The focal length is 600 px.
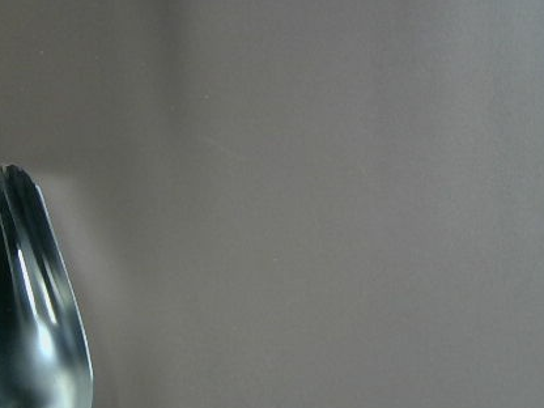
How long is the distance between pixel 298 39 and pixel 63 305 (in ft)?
0.54

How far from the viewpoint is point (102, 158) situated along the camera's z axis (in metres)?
0.29

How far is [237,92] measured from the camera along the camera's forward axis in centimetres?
28.7

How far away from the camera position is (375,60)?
288 millimetres

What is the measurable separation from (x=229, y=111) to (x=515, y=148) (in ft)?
0.46

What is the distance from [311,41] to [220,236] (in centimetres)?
10.3

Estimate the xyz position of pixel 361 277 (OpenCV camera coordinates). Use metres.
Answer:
(0.044, 0.036, 0.300)

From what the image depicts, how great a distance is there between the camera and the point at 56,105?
11.15 inches

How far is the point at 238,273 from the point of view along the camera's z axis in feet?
0.97

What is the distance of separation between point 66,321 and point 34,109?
0.328 ft

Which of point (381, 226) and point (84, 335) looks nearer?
point (84, 335)

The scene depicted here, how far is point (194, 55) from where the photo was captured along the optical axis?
28.4 centimetres

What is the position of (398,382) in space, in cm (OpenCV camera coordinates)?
(6.3, 9.0, 30.7)

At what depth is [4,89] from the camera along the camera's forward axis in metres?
0.28

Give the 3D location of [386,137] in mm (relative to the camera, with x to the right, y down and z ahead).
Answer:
(55, -32, 293)

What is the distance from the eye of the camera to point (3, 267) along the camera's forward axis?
269 mm

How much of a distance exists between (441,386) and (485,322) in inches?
1.55

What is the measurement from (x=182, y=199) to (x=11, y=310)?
0.298 ft

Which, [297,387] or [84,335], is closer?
[84,335]

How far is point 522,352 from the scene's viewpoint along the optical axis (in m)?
0.31
